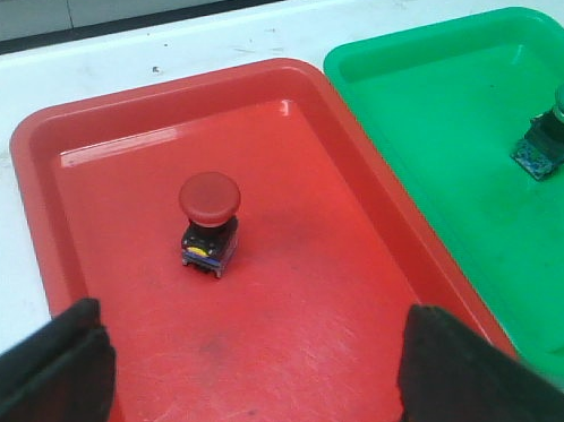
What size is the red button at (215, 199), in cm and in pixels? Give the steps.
Real span ≈ 3.7 cm
Edge pixels: (179, 199), (239, 199)
Span in the image = 239 − 179 = 60 px
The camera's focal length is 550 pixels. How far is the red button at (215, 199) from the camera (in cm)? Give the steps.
Distance = focal length × real span ÷ span in the image = 550 × 3.7 ÷ 60 = 33.9 cm
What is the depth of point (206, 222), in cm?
33.6
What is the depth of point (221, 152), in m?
0.462
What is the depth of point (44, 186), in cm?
40.4
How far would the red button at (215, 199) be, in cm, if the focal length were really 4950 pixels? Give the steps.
Distance = focal length × real span ÷ span in the image = 4950 × 3.7 ÷ 60 = 305.2 cm
